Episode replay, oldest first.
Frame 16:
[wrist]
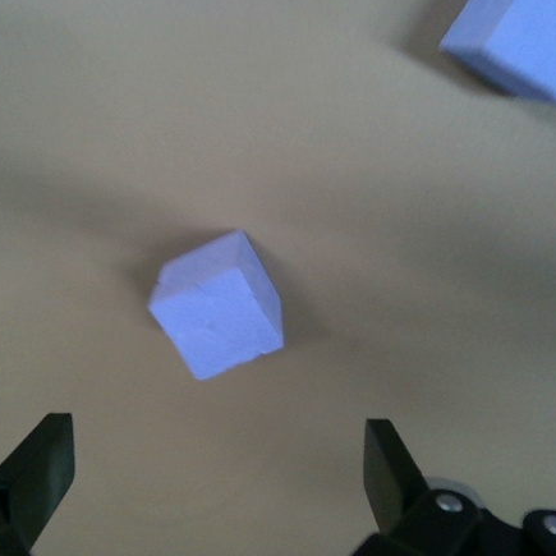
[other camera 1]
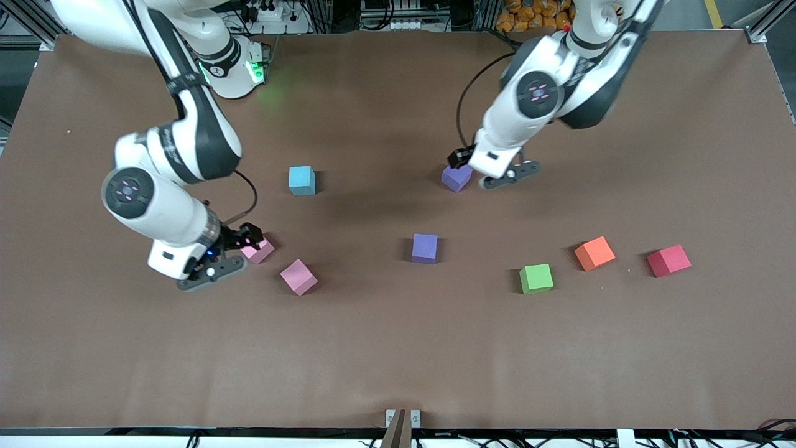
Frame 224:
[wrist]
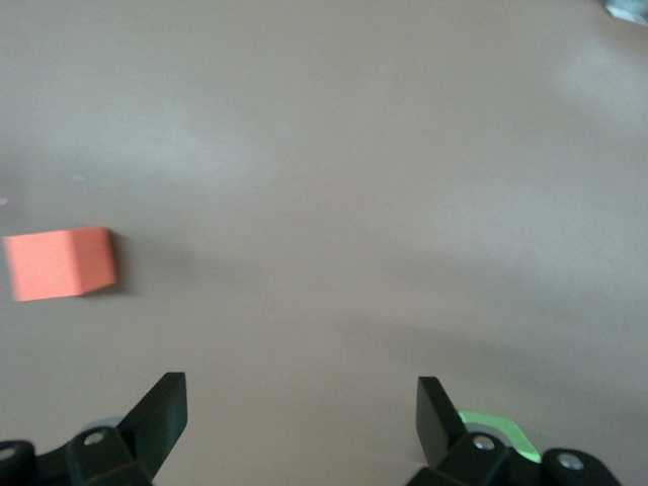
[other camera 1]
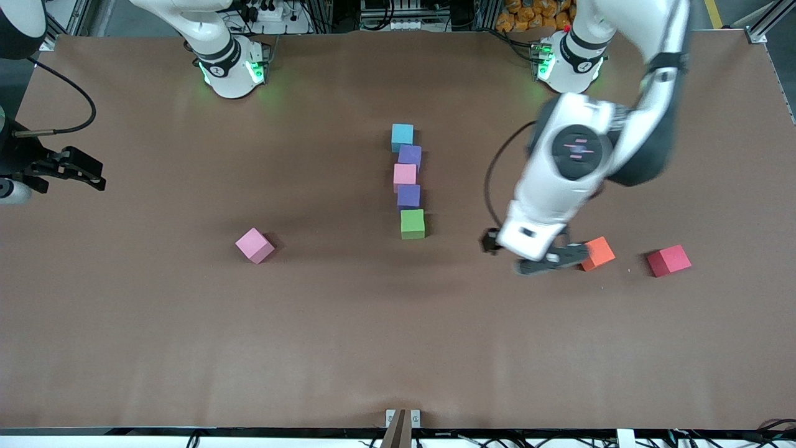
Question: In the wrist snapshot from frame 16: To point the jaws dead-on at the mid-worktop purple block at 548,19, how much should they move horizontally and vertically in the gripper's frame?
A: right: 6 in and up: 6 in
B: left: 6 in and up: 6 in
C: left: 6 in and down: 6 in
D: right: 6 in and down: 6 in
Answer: A

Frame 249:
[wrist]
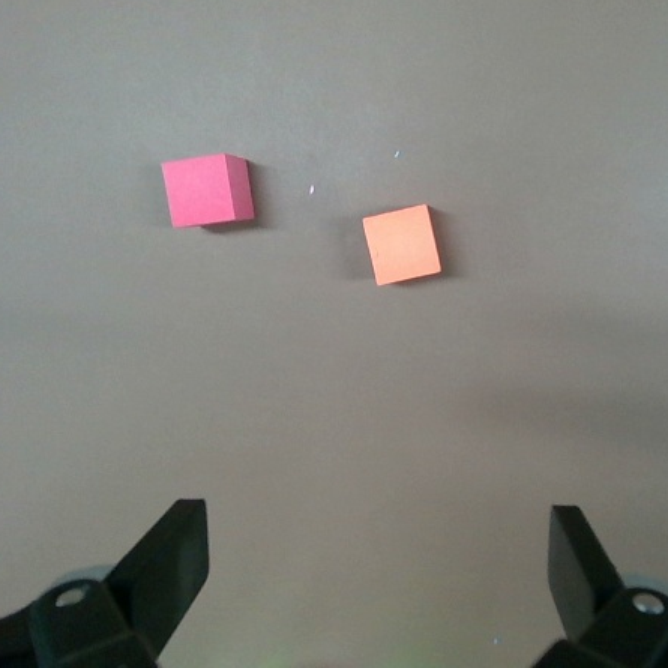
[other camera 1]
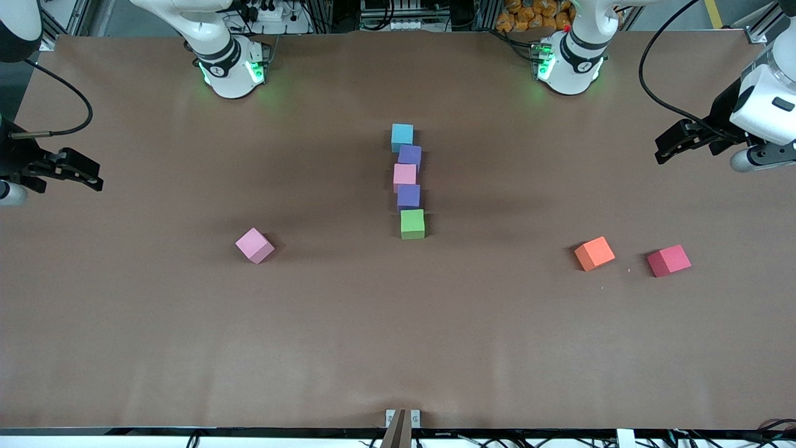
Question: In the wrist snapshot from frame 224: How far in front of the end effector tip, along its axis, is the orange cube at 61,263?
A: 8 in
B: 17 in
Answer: A

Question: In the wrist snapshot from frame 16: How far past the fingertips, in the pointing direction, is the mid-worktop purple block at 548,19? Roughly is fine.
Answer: 3 in.

